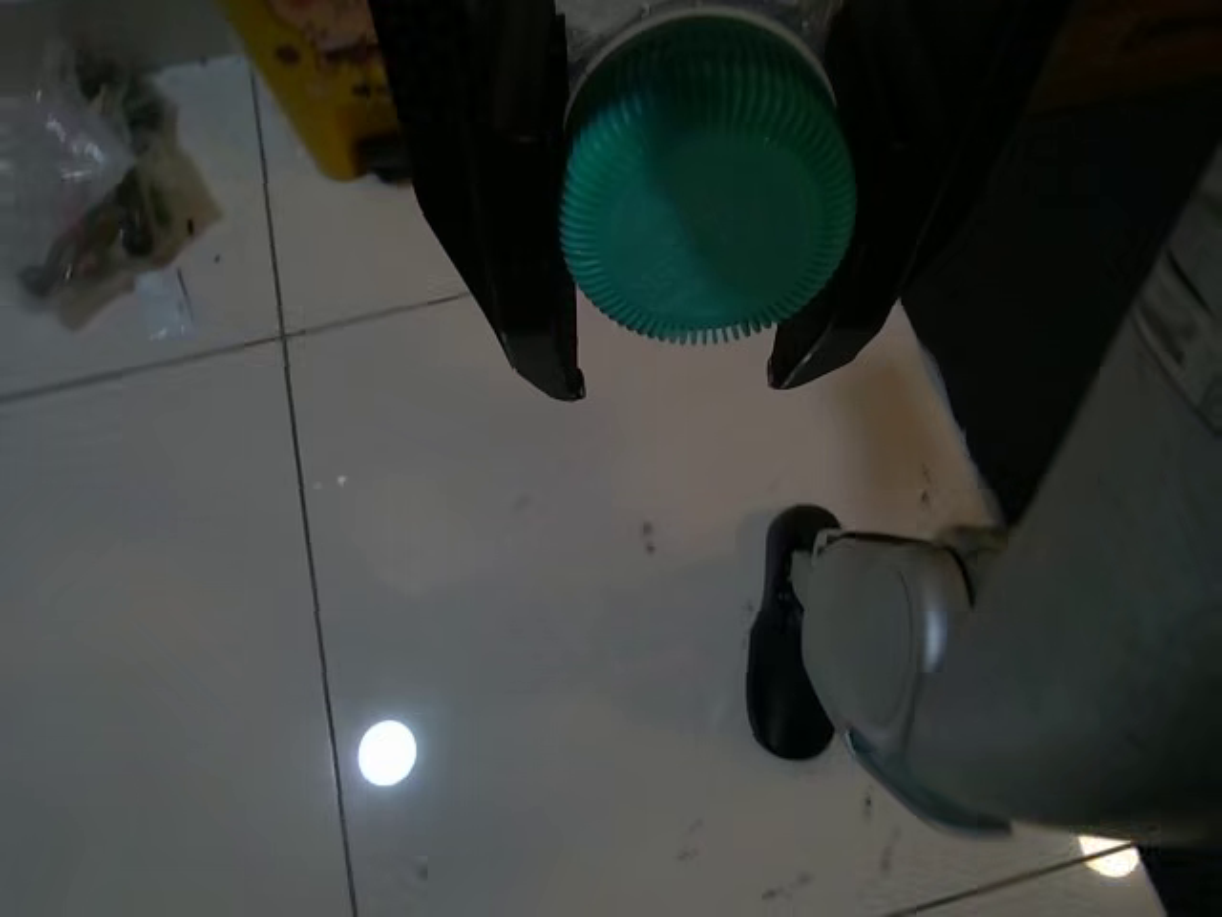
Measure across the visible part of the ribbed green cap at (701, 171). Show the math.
Real span ≈ 2.7 cm
Endpoints: (564, 171), (854, 171)
Apparent span = 854 − 564 = 290 px
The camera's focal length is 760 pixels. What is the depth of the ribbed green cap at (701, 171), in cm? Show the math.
Distance from the camera = focal length × real span ÷ apparent span = 760 × 2.7 ÷ 290 = 7.1 cm
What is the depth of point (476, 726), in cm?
59.2
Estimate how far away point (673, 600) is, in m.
0.62
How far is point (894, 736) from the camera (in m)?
0.27
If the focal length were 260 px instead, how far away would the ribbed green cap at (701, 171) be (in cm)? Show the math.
Distance from the camera = focal length × real span ÷ apparent span = 260 × 2.7 ÷ 290 = 2.4 cm
